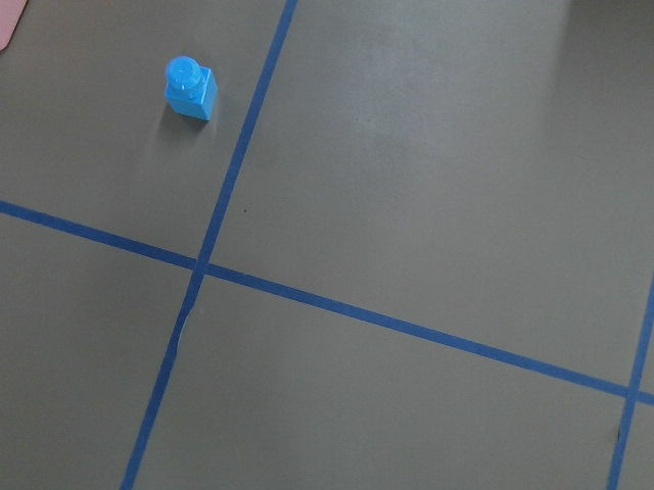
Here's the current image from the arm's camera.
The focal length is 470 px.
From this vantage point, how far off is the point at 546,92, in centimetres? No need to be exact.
It's 44 cm away.
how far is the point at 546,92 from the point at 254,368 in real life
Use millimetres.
Around 366 mm, point to point.
